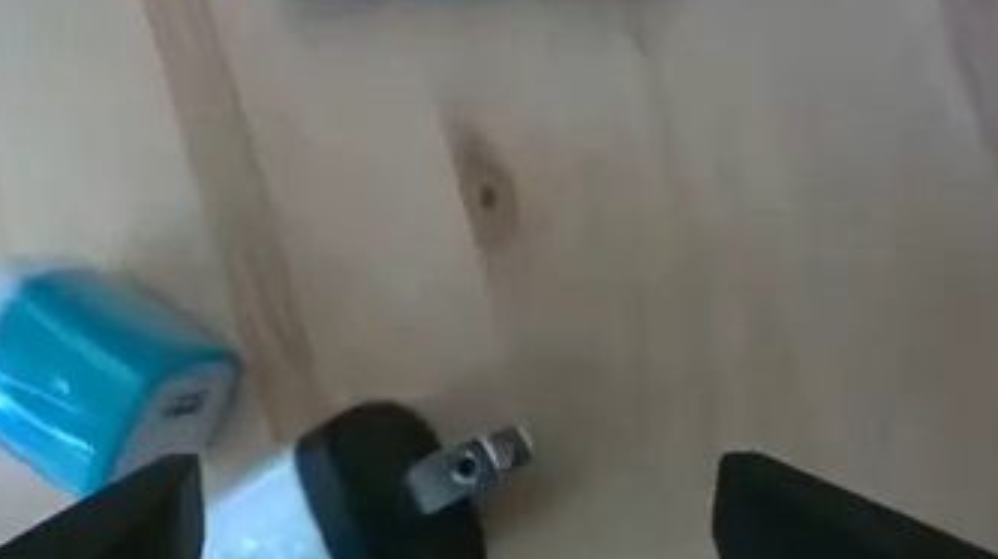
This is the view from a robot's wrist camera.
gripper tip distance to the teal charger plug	0.062 metres
